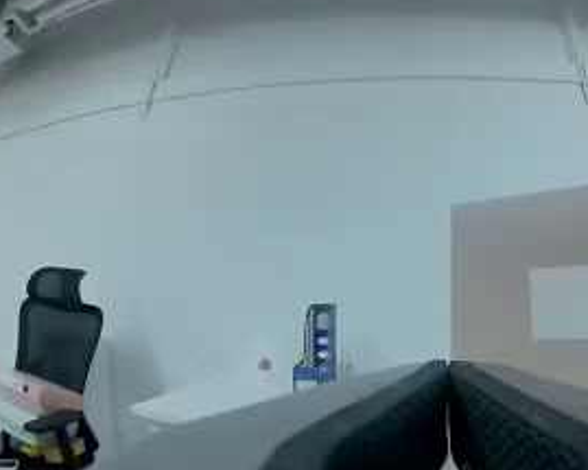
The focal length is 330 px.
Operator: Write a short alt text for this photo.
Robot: Robot gripper's view of a pale-walled room with a black office chair and a blue and white upright holder.
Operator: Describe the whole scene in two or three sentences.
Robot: A wide-angle view shows a room with a large, pale, bluish-white wall and a thin dark line curving across its upper part. A black office chair with a headrest stands on the left, and a white surface near the middle has a blue and white upright item by it. Dark gripper fingers reach in from the bottom, and a beige panel with a pale rectangle is on the right.
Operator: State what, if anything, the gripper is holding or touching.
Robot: The gripper doesn't appear to be holding anything; its dark fingers are nearly closed with nothing visible between them.
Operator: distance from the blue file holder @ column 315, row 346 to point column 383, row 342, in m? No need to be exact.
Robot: 0.3 meters
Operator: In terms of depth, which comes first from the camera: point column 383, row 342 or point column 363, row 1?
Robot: Point column 383, row 342.
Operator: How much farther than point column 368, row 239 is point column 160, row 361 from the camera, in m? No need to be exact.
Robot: Around 0.3 meters deeper.
